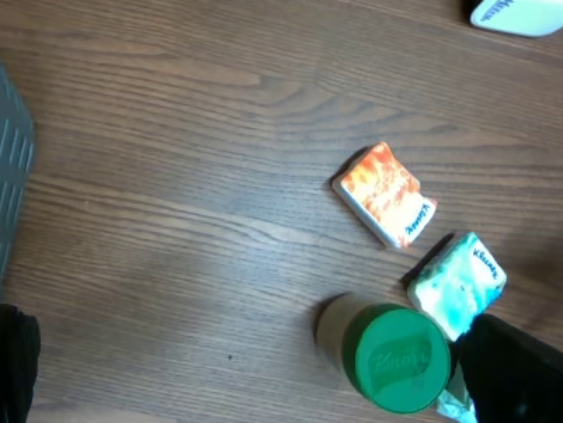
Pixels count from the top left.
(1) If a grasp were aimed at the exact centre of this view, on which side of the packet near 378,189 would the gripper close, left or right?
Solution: Left.
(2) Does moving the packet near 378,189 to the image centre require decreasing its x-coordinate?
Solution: Yes.
